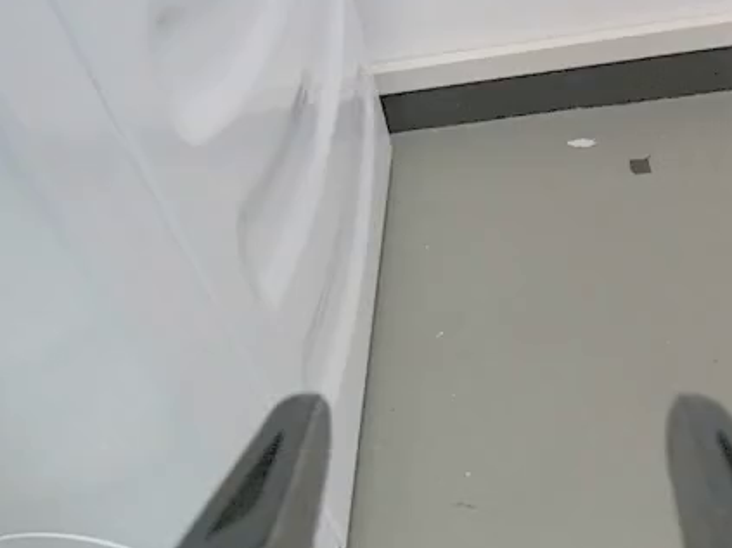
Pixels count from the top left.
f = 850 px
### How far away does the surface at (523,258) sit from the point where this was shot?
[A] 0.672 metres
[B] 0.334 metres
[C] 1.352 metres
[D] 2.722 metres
A

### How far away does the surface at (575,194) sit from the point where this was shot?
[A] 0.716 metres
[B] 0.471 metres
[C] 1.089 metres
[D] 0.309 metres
A

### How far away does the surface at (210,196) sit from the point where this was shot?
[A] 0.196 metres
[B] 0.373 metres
B

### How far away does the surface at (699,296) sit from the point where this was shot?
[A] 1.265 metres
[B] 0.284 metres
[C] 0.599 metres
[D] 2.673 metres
C

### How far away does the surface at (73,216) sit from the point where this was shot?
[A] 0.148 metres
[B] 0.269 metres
B

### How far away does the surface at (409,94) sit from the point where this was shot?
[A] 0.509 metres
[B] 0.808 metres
B

